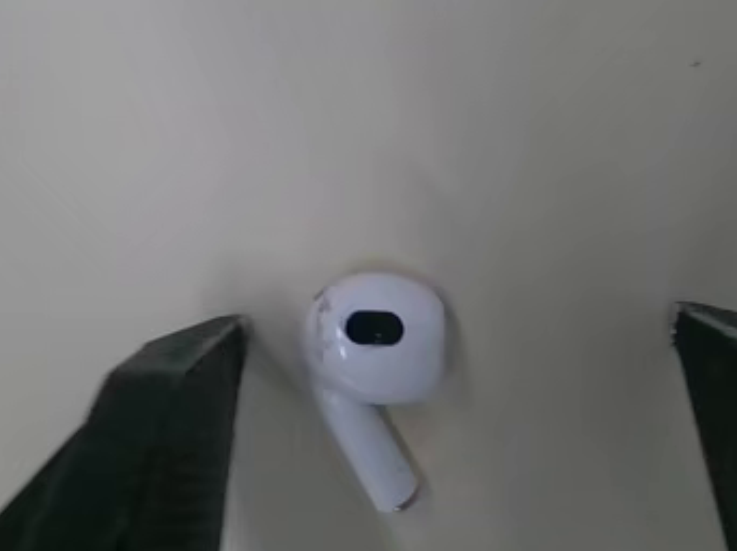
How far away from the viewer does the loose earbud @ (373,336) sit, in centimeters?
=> 10.3 centimeters
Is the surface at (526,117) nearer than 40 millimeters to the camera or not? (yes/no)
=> No
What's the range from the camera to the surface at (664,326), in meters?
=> 0.107 meters
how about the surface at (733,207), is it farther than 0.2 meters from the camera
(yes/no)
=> No
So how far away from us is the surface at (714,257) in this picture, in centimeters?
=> 10.5 centimeters
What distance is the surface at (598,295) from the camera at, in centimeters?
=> 10.6 centimeters
